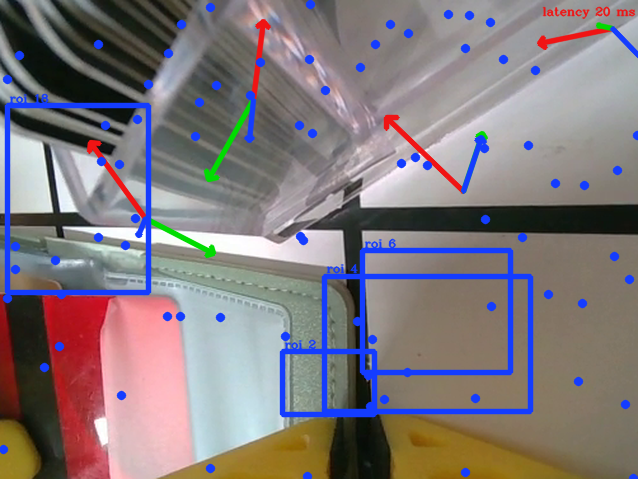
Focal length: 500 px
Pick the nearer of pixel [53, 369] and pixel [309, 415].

Pixel [309, 415] is closer.

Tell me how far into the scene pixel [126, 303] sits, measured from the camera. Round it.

Somewhere near 12 centimetres.

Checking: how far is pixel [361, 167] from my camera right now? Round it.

Depth: 9 centimetres.

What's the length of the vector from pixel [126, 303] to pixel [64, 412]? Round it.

It comes to 4 centimetres.

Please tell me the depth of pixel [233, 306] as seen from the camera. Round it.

10 centimetres or so.

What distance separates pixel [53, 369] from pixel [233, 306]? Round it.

Best guess: 6 centimetres.

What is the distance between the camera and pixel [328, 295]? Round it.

It's roughly 9 centimetres from the lens.

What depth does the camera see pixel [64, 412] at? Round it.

Estimated at 13 centimetres.

